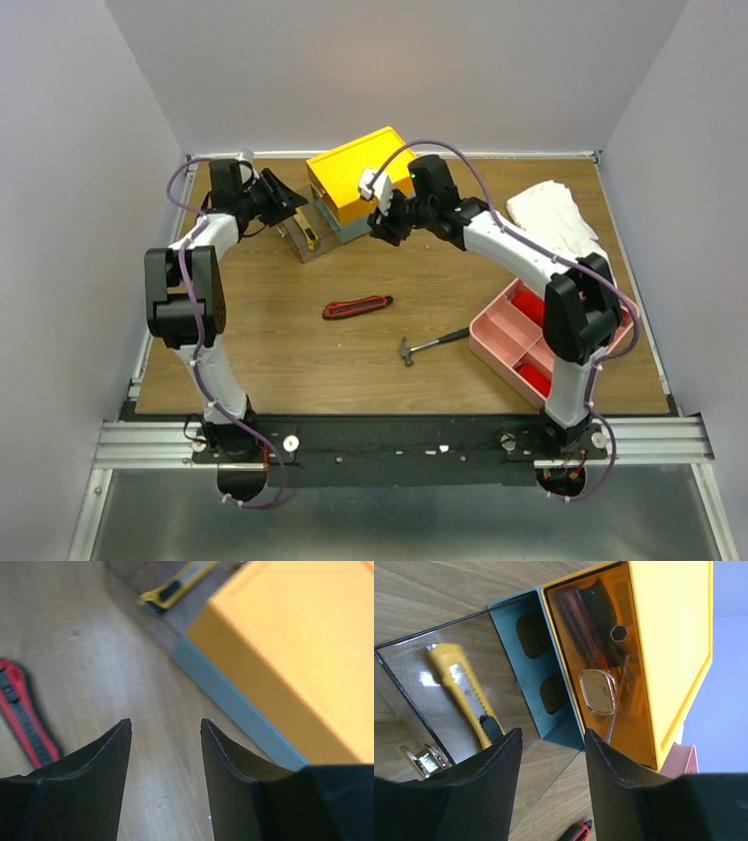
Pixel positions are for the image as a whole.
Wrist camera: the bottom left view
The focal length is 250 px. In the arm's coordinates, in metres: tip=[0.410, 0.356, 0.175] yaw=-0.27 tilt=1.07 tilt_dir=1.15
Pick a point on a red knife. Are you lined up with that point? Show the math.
Red knife: at (21, 713)
Where the gripper would land if lowered vertically: (138, 730)
Offset right in the picture ≈ -0.124 m
Offset up in the picture ≈ 0.018 m
Picture right, in the arm's axes = (cos(yaw), sin(yaw)) = (cos(-0.27), sin(-0.27)) = (0.964, -0.267)
Picture up, in the arm's axes = (-sin(yaw), cos(yaw)) = (0.267, 0.964)
Move = offset right · picture right + offset up · picture up = -0.124 · (0.964, -0.267) + 0.018 · (0.267, 0.964) = (-0.115, 0.050) m
New position = tip + move = (0.410, 0.356) + (-0.115, 0.050) = (0.295, 0.406) m
Length of the move = √((-0.115)² + 0.050²) = 0.125 m
Lined up (within 0.02 m)? 0.125 ≥ 0.02, so no
